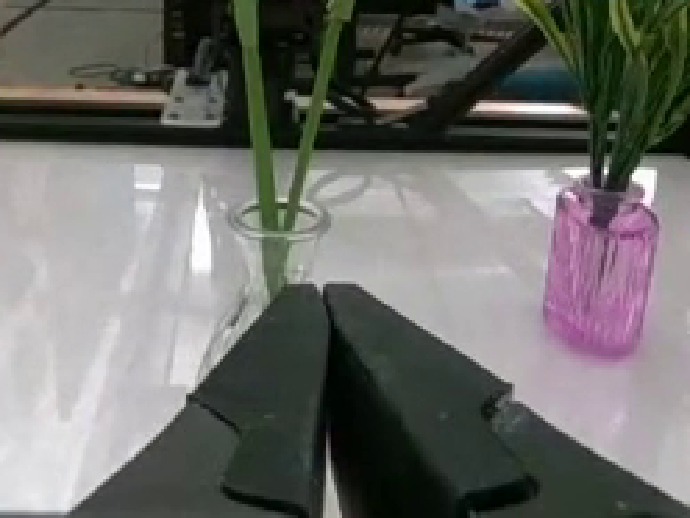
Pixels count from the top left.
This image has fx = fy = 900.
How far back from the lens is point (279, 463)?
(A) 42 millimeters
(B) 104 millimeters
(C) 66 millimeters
C

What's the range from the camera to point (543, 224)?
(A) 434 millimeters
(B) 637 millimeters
B

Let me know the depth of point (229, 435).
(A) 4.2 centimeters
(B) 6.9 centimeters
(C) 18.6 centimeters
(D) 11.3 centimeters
B

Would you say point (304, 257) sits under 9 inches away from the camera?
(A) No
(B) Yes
A

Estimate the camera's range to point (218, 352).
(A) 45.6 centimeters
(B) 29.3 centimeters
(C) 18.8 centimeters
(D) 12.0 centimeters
A

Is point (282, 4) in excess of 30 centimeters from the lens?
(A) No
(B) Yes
B

